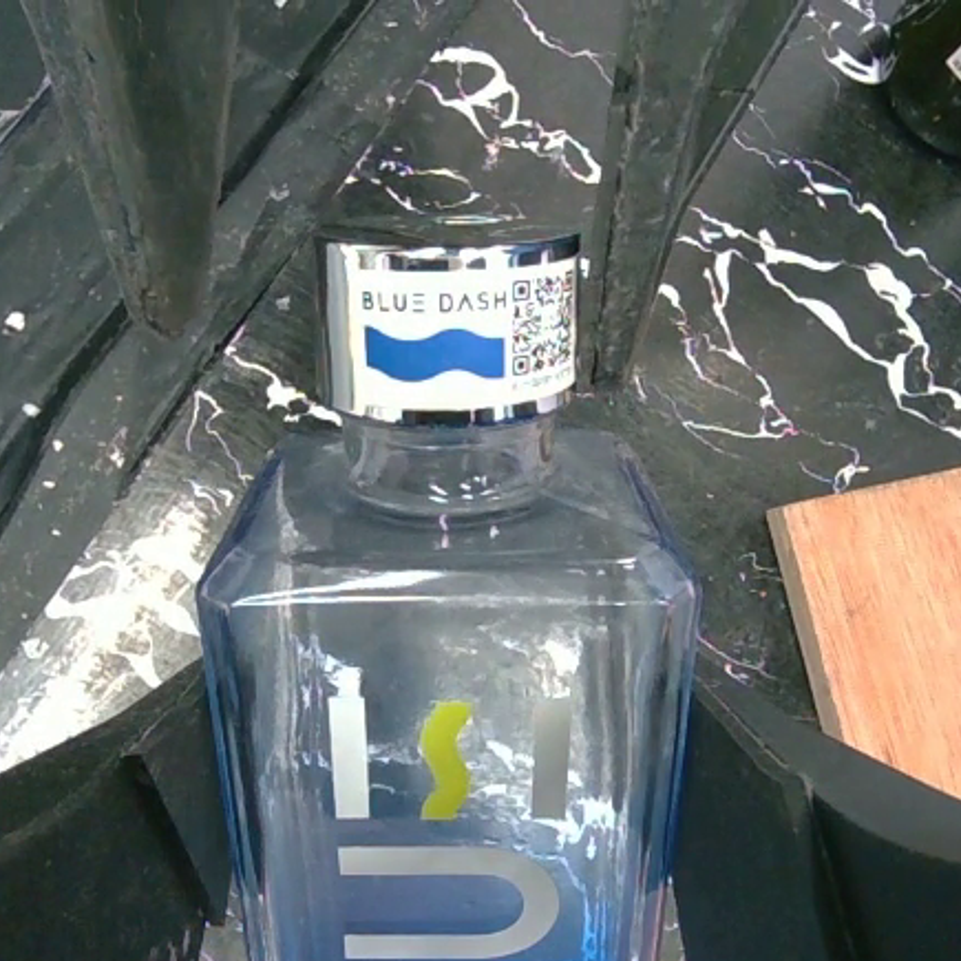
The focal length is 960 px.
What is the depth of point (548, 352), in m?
0.11
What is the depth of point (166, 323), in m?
0.14
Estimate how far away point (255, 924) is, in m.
0.12
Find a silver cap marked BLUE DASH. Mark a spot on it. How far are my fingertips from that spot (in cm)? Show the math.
Where the fingertips would meet: pixel (455, 663), depth ≈ 14.9 cm
Silver cap marked BLUE DASH: pixel (451, 328), depth ≈ 10.9 cm
Ahead = object depth − fingertip depth = 10.9 − 14.9 = -4.0 cm
Right of the fingertips ≈ 0.0 cm
Down from the fingertips ≈ -4.3 cm
Distance = √(ahead² + right² + down²) = √((-4.0)² + 0.0² + (-4.3)²) = 5.9 cm
